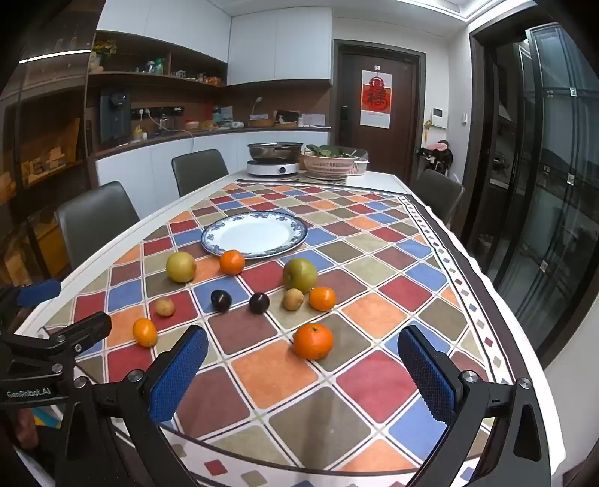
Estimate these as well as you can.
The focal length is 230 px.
> How far is the surface at column 205, row 184 located from the hotpot cooker located at column 273, row 159?
Close to 38.5 cm.
> Farther one, the hotpot cooker located at column 273, row 159 or the green apple located at column 300, row 274?
Farther: the hotpot cooker
> Camera distance of the surface at column 350, row 116?
I'd say 212.8 cm.
> Give me the depth of the surface at column 164, row 114.
Somewhere near 136.3 cm.
> How far from the camera would you say the surface at column 346, row 124 is?
218.2 cm.
> What's the depth of the surface at column 205, row 184 in this frame?
Approximately 105.7 cm.
